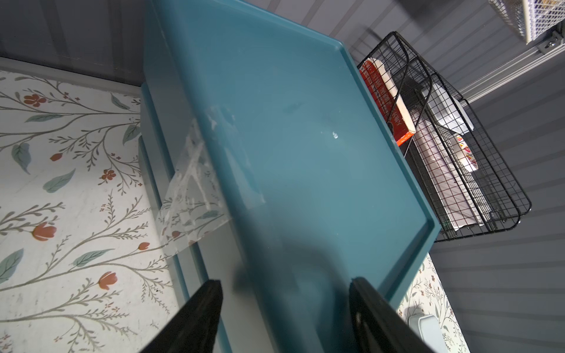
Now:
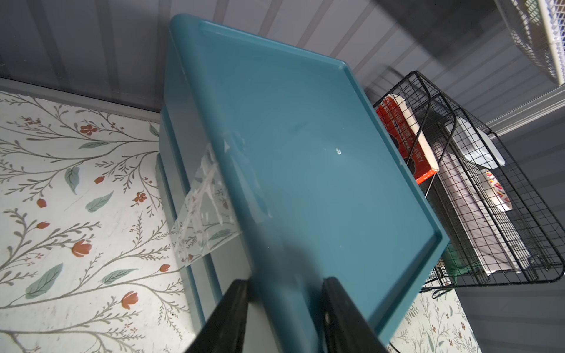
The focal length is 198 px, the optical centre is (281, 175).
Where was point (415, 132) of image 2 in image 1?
[393, 96]
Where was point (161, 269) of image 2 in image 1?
[141, 247]
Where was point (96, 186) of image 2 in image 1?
[54, 164]
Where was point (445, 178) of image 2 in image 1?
[420, 144]
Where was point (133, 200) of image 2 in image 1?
[100, 178]
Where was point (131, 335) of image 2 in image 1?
[113, 314]
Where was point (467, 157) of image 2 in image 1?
[440, 122]
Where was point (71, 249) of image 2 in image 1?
[32, 233]
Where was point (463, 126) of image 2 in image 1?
[438, 91]
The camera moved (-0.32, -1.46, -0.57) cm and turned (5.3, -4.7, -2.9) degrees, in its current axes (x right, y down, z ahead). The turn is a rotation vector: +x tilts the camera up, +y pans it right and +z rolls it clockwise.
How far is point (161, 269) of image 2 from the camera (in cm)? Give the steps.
Same point in image 1: (141, 247)
Lens distortion: small, but non-square pixels can throw off triangulation
Depth: about 23.6 cm
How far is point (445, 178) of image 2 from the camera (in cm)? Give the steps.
Same point in image 1: (420, 144)
Lens distortion: small
With the camera's turn undone = (420, 144) rotated by (-5.3, 4.7, 2.9) degrees = (445, 169)
Parallax in y = 169 - 178 = -9 px, too small to triangulate
Depth: about 41.2 cm
